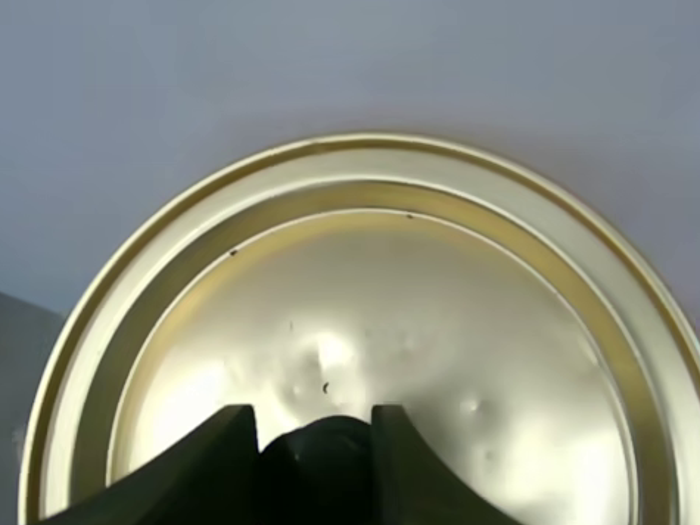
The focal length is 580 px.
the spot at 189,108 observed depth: 0.169 m.
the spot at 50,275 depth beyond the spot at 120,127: 0.175 m.
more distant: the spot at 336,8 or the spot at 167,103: The spot at 167,103.
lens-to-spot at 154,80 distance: 0.159 m.
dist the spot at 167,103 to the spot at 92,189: 0.078 m.
